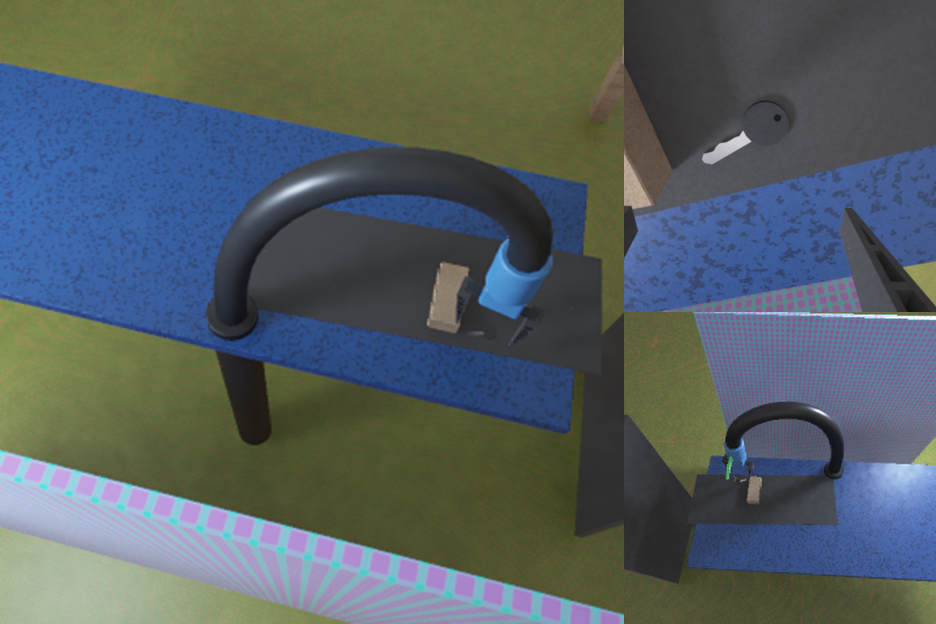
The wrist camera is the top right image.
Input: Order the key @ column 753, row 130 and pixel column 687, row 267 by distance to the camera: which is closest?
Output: the key @ column 753, row 130
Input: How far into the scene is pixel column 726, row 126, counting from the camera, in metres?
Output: 0.14 metres
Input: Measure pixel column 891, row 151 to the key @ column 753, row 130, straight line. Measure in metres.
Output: 0.08 metres
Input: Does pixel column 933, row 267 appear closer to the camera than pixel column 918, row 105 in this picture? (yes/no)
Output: no
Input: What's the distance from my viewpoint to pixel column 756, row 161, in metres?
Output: 0.15 metres
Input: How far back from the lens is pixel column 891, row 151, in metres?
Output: 0.16 metres
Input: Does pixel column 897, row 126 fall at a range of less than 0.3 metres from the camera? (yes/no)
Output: yes
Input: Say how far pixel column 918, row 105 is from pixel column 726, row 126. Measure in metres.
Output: 0.10 metres
